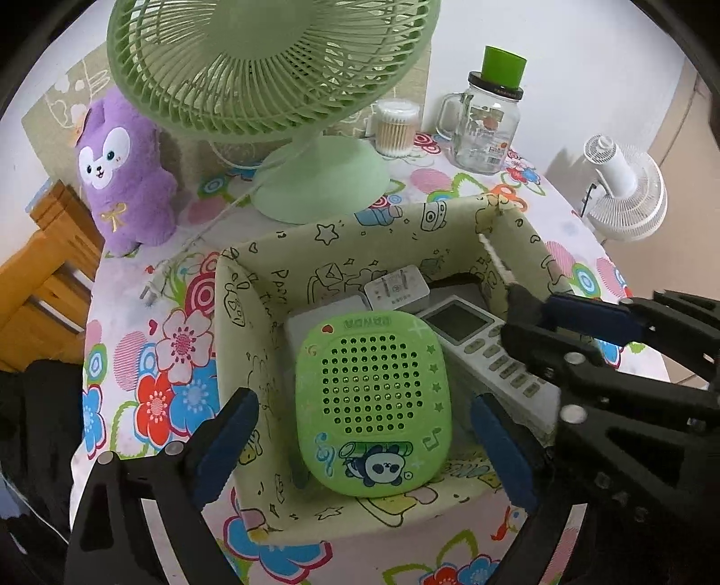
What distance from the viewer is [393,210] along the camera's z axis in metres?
0.152

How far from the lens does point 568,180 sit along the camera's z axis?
0.619 m

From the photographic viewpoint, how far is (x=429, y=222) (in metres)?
0.160

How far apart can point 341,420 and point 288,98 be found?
188 mm

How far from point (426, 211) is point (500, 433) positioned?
0.417 ft

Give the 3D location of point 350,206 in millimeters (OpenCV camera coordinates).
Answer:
(-13, -116, 283)

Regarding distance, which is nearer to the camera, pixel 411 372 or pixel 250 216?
pixel 411 372

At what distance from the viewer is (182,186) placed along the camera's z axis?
32.1cm

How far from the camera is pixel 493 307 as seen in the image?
20.7 centimetres

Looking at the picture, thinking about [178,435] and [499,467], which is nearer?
[499,467]

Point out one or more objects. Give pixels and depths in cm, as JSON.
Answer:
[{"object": "green speaker", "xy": [373, 404], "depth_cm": 12.2}]

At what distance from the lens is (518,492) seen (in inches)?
2.37

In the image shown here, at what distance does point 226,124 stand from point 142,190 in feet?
0.560

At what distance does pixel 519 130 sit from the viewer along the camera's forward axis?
0.428 metres

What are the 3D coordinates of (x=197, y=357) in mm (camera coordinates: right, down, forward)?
(-147, 38, 212)

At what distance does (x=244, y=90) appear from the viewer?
11.4 cm

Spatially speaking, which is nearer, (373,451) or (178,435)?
(373,451)

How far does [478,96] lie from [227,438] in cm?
39.2
